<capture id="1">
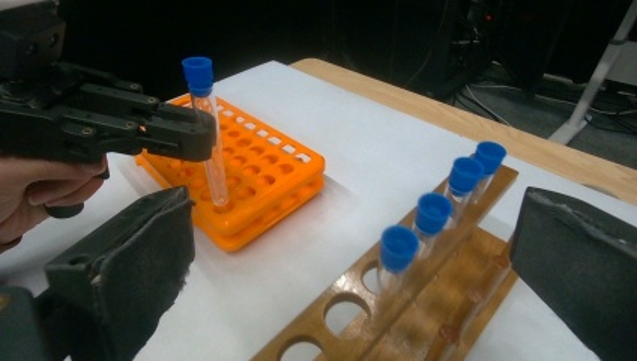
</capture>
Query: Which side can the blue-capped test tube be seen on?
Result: Left
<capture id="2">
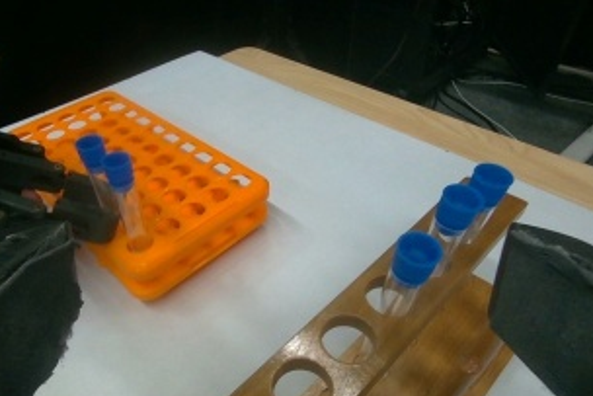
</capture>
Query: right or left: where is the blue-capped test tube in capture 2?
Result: Left
